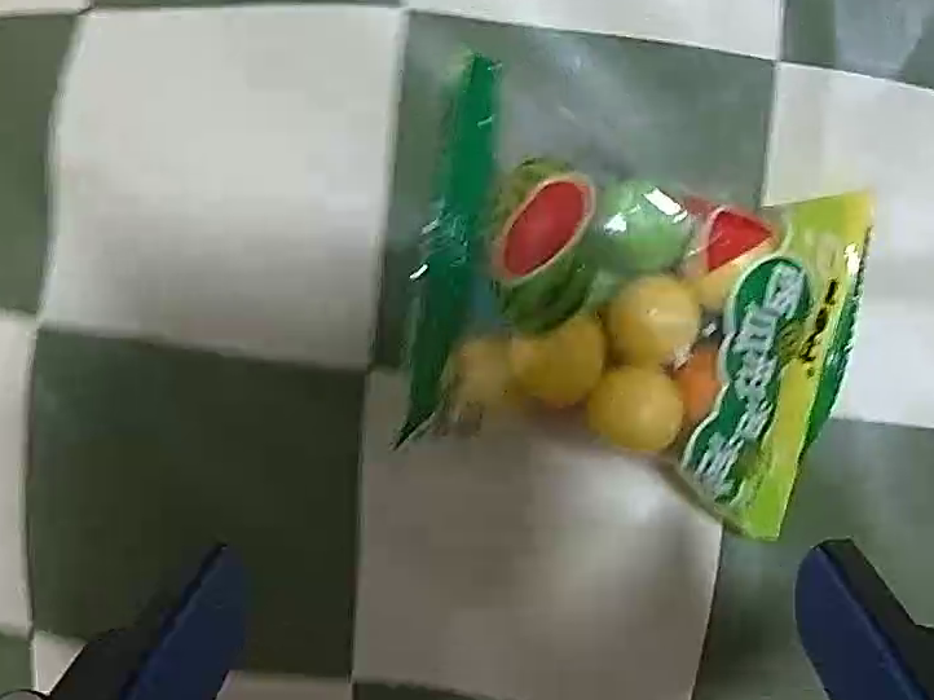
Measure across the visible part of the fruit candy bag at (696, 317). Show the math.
Real span ≈ 8.2 cm
Endpoints: (422, 245), (846, 357)
Span in pixels = √((846 - 422)² + (357 - 245)²) = 439 px
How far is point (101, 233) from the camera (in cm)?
14.6
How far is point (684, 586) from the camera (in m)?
0.150
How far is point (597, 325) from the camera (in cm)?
13.5
